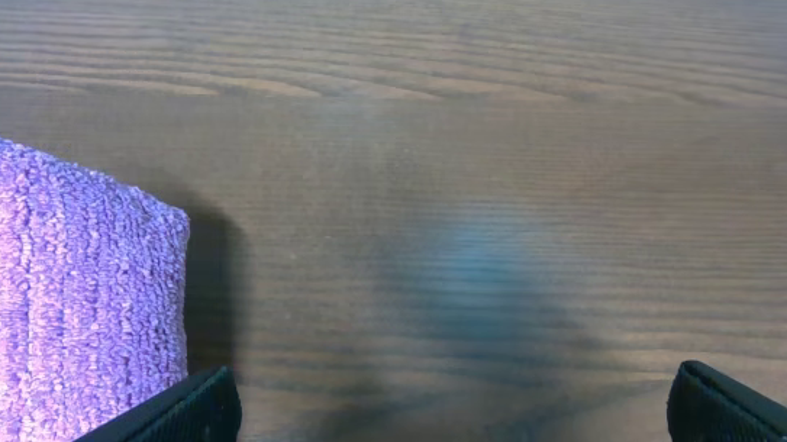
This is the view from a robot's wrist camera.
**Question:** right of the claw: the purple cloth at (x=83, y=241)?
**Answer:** nope

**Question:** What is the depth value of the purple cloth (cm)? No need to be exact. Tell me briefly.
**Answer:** 14 cm from the camera.

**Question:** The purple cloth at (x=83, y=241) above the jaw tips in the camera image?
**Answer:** Yep.

